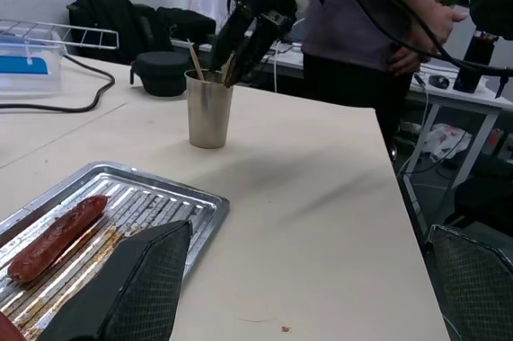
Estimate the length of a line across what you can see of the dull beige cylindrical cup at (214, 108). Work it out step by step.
Real size ~ 5.1 cm
Opposite edges: (188, 110), (230, 107)
Apparent size = sqrt((230 - 188)**2 + (110 - 107)**2) = 42 px
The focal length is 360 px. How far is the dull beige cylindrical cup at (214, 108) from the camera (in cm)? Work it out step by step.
Distance = focal length * real size / apparent size = 360 * 5.1 / 42 = 43.7 cm
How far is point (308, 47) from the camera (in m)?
0.95
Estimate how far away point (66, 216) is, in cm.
26.5
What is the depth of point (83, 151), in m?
0.39
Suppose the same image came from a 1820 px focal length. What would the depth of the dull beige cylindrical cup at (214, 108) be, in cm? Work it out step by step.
Distance = focal length * real size / apparent size = 1820 * 5.1 / 42 = 221.0 cm
